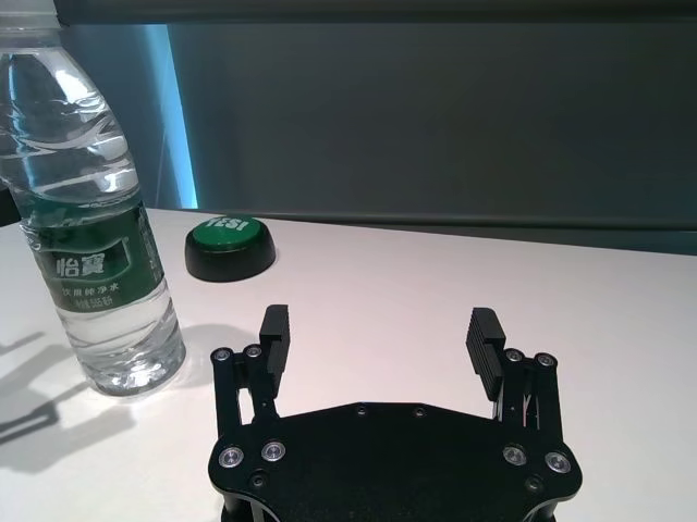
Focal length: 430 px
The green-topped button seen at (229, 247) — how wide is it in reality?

8.1 cm

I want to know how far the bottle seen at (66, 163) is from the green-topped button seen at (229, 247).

18.3 cm

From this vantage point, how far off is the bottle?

20.9 cm

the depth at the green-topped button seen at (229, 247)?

38.6 cm

